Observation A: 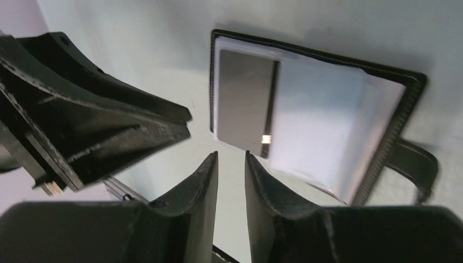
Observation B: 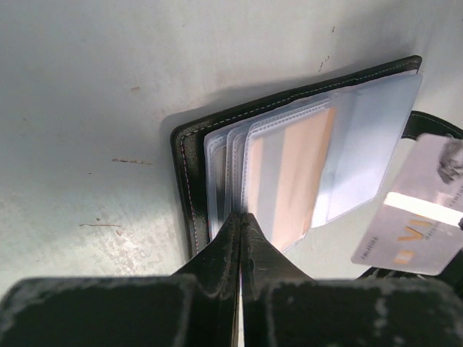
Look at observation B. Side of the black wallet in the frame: right.
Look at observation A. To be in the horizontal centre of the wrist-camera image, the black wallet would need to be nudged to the left.
